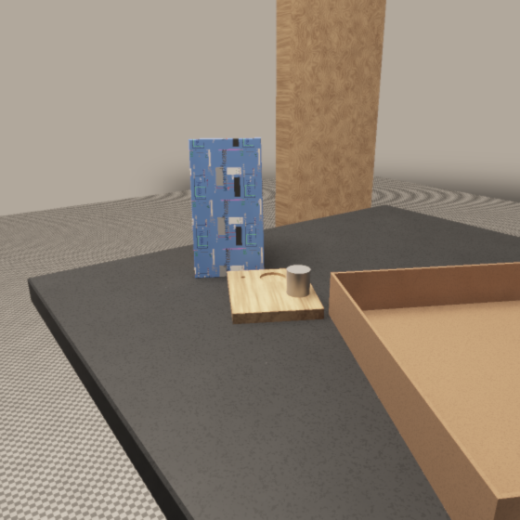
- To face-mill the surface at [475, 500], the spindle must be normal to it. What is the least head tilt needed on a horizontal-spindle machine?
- around 0 deg
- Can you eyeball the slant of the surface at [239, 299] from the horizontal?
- around 0 deg
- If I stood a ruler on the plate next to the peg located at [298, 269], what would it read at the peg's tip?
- around 2.4 cm
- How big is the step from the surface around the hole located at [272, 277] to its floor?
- around 0.3 cm
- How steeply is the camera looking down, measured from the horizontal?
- around 20 deg
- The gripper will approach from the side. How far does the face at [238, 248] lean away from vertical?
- around 12 deg
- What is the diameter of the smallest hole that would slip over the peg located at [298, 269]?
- around 2.3 cm
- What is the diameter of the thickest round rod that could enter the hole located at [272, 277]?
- around 2.7 cm
